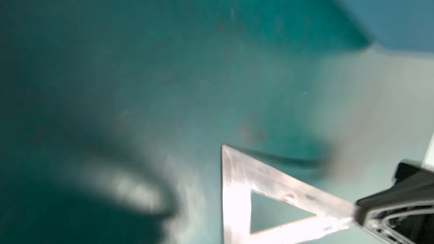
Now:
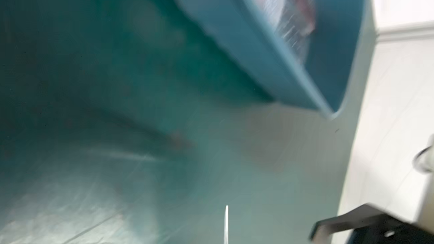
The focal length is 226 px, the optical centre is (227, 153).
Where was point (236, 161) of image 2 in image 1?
[319, 142]
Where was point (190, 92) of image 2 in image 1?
[265, 57]
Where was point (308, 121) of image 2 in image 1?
[406, 64]
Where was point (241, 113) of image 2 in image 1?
[329, 74]
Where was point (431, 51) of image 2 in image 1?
out of view
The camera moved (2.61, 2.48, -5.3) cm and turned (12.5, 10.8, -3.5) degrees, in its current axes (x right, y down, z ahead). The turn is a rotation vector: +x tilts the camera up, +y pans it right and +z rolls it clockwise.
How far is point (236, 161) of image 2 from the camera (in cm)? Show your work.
In image 1: (319, 142)
Lens distortion: small
Without the rotation = (319, 142) rotated by (-12.5, -10.8, 3.5) degrees = (272, 195)
Disparity in x = 272 - 236 = 36 px
Pixels from centre = 272 - 227 = 45 px
Depth = (focal length * move right - pixels from centre * move ahead) / disparity = (226 * 2.61 - 45 * (-5.3)) / 36 = (589.86 - (-238.5)) / 36 = 828.36 / 36 = 23.0 cm
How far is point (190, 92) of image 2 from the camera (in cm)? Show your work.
In image 1: (265, 57)
Lens distortion: small, but non-square pixels can throw off triangulation
Depth: about 16.8 cm
